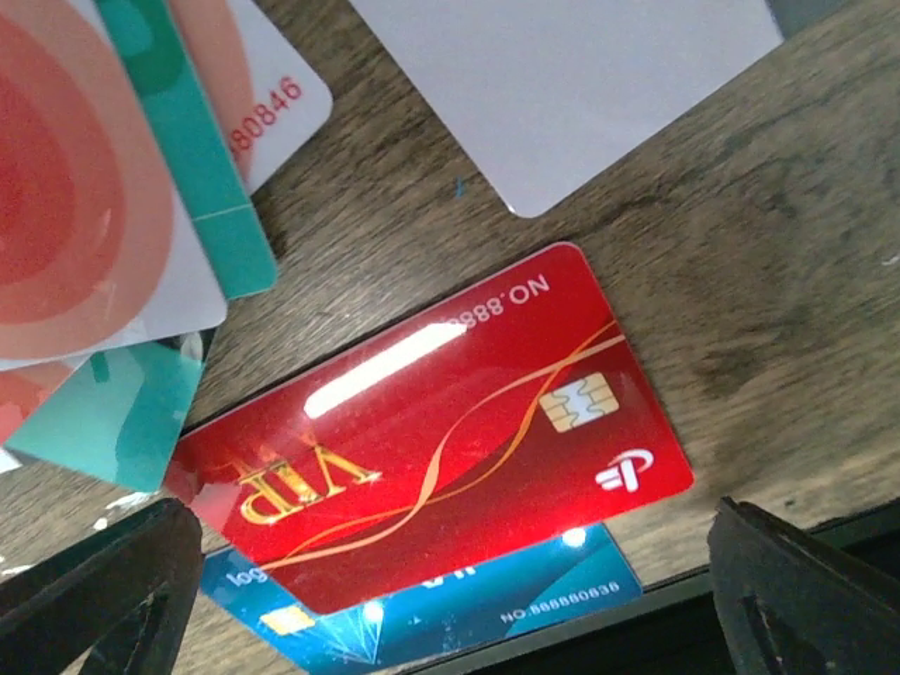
**find the forward offset of the red card at pixel (495, 425) from the fingertips along the tool axis
I need it in centimeters.**
Estimated 0.6 cm.

**In camera terms, does the TCP go up or down to point at the red card at pixel (495, 425)?**
Up in the wrist-cam view.

**How far across, left or right, is the red card at pixel (495, 425) from the jaws in centimeters?**
Roughly 0.6 cm to the right.

